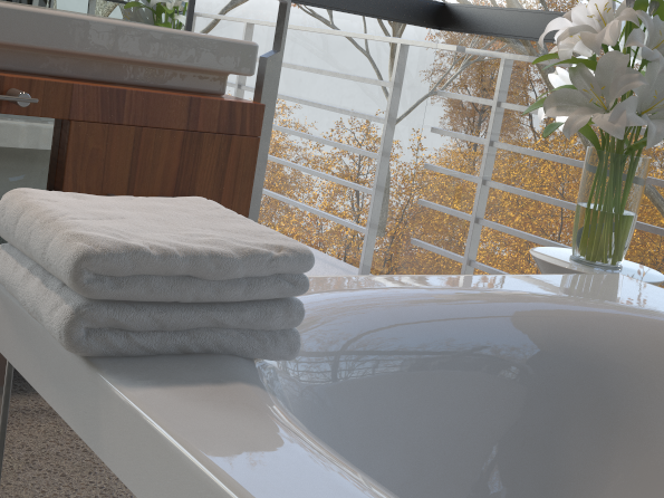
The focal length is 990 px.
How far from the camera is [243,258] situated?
1117 mm

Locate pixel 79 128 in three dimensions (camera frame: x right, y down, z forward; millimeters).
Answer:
(-567, -269, 2189)

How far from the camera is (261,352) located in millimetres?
1169

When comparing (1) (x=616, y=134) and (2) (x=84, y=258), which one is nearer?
(2) (x=84, y=258)

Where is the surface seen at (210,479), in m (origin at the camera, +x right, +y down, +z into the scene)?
(-0.10, 0.19, 0.84)

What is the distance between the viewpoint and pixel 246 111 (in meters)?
2.44

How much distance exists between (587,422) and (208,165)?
3.75ft

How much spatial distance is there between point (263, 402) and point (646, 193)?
586 inches

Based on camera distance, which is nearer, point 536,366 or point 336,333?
point 336,333

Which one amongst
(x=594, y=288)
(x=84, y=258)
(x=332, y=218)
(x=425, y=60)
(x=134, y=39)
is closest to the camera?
(x=84, y=258)

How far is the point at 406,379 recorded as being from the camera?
59.7 inches

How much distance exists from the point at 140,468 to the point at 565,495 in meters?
0.92

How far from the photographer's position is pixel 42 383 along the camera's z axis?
114 centimetres

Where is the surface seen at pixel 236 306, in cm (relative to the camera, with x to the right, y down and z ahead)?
(-11, 7, 114)

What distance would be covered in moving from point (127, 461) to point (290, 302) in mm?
300

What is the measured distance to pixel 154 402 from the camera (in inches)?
38.1

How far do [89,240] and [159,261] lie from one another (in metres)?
0.08

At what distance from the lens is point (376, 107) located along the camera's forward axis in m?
5.86

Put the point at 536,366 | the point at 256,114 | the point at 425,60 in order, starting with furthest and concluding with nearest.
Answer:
the point at 425,60
the point at 256,114
the point at 536,366

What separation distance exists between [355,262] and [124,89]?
5426 centimetres

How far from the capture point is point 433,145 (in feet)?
19.5

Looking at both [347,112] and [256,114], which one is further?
[347,112]

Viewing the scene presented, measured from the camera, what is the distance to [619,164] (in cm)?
221
